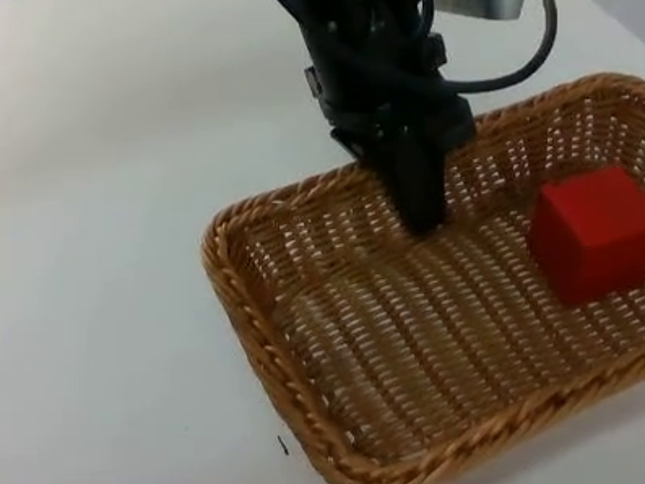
Query: At what distance from the camera does pixel 530,239 appear, in inches? Reply in plain English.
Result: Close to 25.4 in.
Query: Camera distance of pixel 192,431, in inches? Reply in plain English.
Result: Roughly 22.2 in from the viewpoint.
Query: What's the z-distance of pixel 247,59 from the camera, in inches? Reply in plain English.
Result: 31.5 in.
Query: how far away is pixel 96,371 from pixel 148,466
In inches, please. Reply in plain English.
Result: Looks like 2.9 in.
Query: Give the depth of pixel 405,116 relative to the camera. In inches, please. Reply in plain English.
Result: Around 21.0 in.
Query: What is the distance between the camera and pixel 96,371, in inches? Reply in plain English.
Result: That's 23.2 in.
